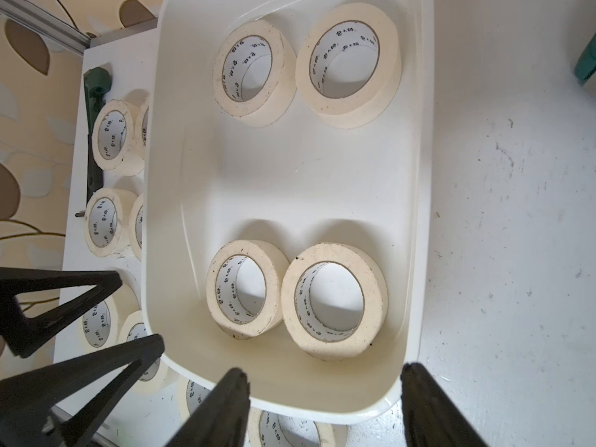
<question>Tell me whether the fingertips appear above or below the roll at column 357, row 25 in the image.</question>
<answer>below</answer>
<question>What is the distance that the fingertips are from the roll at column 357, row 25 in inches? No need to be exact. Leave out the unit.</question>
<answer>13</answer>
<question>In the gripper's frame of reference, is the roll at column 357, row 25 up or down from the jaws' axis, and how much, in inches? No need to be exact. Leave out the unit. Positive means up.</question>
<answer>6</answer>
